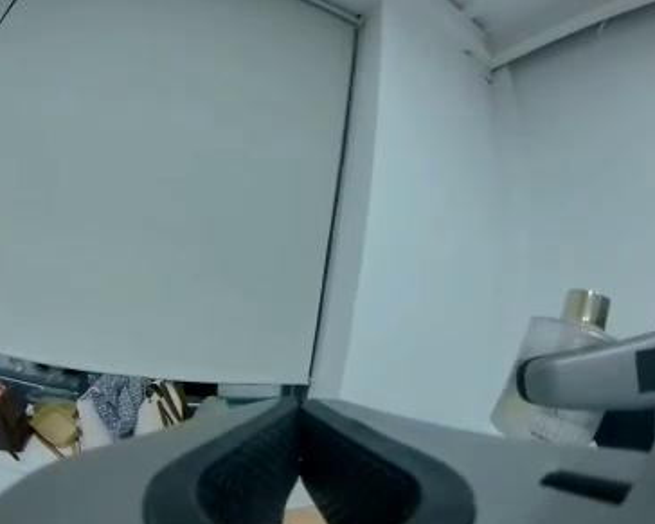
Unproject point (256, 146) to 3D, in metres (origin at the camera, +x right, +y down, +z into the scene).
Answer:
(-0.284, -0.475, 1.042)

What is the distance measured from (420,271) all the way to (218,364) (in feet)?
3.033

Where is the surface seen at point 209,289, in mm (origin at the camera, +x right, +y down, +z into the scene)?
(-433, 100, 941)

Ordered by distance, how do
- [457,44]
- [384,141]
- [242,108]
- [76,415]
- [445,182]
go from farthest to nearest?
1. [457,44]
2. [445,182]
3. [384,141]
4. [242,108]
5. [76,415]

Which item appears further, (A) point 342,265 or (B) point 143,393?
(A) point 342,265

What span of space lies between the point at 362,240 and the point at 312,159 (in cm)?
44.1

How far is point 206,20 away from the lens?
36.44 inches

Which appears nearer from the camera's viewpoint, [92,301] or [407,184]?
[92,301]

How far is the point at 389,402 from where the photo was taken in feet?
3.562

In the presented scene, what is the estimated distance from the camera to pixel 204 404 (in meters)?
0.873

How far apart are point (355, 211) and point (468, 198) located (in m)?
0.723

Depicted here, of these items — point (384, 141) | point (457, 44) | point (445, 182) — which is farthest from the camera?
point (457, 44)

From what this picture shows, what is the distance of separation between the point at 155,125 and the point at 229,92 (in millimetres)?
336

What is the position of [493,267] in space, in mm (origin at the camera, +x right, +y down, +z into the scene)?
(989, 29, 1507)

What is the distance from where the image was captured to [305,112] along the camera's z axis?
3.803 feet

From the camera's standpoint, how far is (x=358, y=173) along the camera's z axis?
114.5 cm

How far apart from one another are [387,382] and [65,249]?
1.329 m

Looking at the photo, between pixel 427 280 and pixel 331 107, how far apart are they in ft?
3.067

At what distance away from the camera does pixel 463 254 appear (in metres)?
1.351

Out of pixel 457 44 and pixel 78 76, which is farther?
pixel 457 44

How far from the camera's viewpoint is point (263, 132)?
1.058 metres

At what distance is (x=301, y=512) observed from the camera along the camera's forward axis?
55.5 cm

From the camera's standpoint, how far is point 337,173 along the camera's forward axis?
123.1cm
